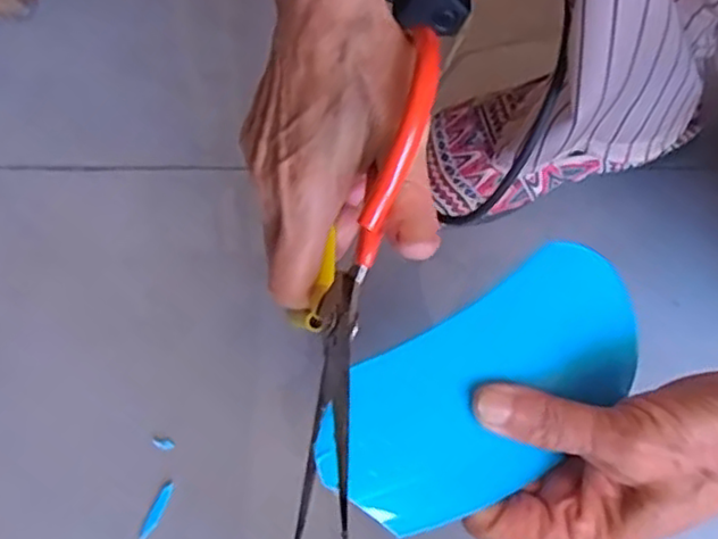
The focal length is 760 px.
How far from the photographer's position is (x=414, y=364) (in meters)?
0.27

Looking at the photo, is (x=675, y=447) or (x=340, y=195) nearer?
(x=675, y=447)

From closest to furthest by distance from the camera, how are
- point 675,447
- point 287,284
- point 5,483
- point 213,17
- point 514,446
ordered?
point 675,447
point 514,446
point 287,284
point 5,483
point 213,17

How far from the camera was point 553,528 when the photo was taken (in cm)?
26.1

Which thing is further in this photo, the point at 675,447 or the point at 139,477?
the point at 139,477

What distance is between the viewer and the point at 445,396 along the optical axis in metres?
0.27

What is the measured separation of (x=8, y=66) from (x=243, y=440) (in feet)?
1.18

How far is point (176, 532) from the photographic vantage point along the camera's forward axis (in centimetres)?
36.5

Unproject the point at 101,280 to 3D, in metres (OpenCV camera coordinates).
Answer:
(-0.152, 0.006, 0.449)

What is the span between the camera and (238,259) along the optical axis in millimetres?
446

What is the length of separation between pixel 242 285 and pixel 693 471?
0.26m

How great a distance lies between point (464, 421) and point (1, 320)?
0.949ft

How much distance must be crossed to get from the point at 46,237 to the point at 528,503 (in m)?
0.34

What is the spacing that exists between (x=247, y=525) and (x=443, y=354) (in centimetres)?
15.8

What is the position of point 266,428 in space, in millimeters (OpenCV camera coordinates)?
(-48, 82, 391)

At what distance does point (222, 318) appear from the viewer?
16.72 inches

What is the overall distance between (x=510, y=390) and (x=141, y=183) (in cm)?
31.5

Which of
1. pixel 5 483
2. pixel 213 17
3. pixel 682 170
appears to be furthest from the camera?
pixel 213 17

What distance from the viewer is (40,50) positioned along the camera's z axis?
1.919ft

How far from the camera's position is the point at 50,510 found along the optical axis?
374mm

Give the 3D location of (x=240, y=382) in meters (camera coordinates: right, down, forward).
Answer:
(-0.063, 0.060, 0.405)

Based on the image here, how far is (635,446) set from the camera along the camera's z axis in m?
0.25
